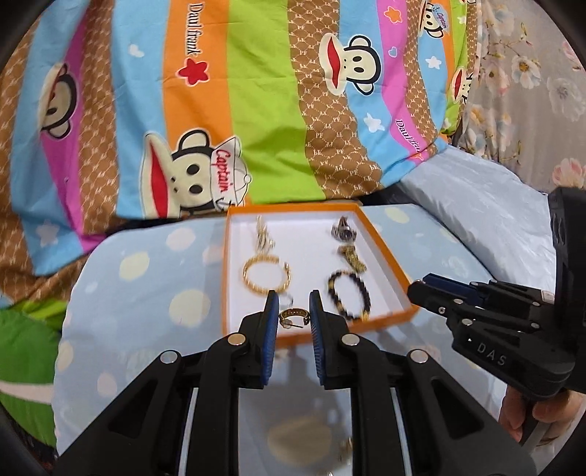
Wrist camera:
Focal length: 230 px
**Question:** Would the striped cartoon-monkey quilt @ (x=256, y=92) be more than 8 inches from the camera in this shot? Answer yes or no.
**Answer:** Yes

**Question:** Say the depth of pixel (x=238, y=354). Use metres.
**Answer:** Around 0.072 metres.

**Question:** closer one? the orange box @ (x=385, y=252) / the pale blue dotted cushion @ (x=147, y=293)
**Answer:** The pale blue dotted cushion is closest.

